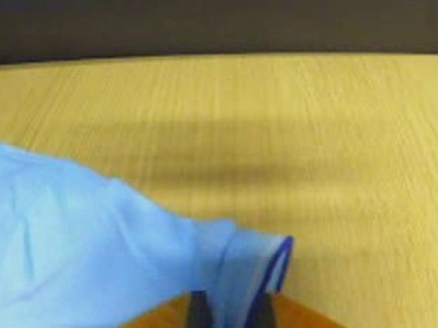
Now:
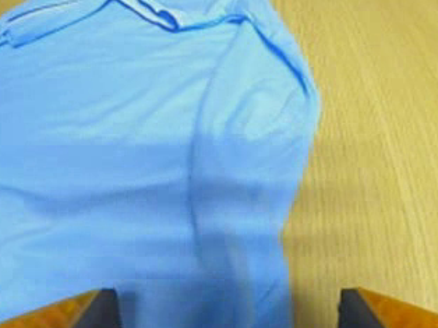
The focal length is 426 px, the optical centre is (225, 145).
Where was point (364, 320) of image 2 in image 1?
on the gripper
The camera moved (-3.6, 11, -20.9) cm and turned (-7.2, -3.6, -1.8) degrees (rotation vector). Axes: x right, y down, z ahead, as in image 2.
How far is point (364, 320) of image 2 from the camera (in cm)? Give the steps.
Match in image 1: it moves with the camera, so can't triangulate
Estimated depth ≈ 11.9 cm
